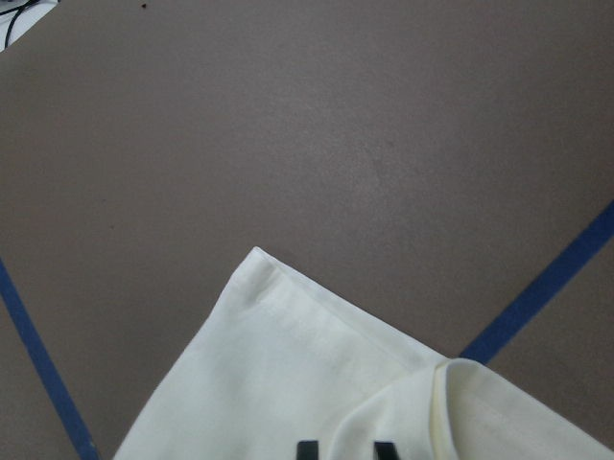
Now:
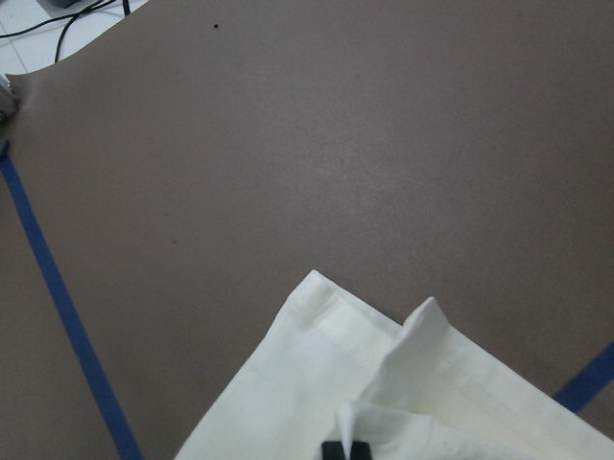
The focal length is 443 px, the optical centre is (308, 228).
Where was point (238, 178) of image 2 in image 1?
[176, 161]
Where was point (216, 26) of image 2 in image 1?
[144, 6]
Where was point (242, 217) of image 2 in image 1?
[182, 200]
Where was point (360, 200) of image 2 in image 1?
[296, 172]
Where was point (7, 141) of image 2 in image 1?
out of view
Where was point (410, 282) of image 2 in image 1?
[348, 249]
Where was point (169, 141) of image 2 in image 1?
[107, 130]
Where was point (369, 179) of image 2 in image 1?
[305, 149]
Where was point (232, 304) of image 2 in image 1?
[178, 288]
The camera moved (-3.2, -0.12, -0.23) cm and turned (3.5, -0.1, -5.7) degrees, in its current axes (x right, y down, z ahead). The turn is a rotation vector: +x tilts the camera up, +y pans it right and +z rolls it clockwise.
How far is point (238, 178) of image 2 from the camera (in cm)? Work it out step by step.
In image 1: (176, 161)
Lens distortion: small
With the camera's turn undone = (176, 161) rotated by (-3.5, 0.1, 5.7) degrees = (184, 176)
Disparity in x = 184 - 238 = -54 px
Pixels from centre = 184 - 308 = -124 px
Depth = (focal length * move right - pixels from centre * move ahead) / disparity = (443 * (-3.2) - (-124) * (-0.23)) / (-54) = (-1417.6 - 28.52) / (-54) = -1446.12 / (-54) = 26.8 cm
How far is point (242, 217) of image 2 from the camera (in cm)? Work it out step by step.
In image 1: (182, 200)
Lens distortion: small
With the camera's turn undone = (182, 200) rotated by (-3.5, 0.1, 5.7) degrees = (185, 215)
Disparity in x = 185 - 242 = -57 px
Pixels from centre = 185 - 308 = -123 px
Depth = (focal length * move right - pixels from centre * move ahead) / disparity = (443 * (-3.2) - (-123) * (-0.23)) / (-57) = (-1417.6 - 28.29) / (-57) = -1445.89 / (-57) = 25.4 cm
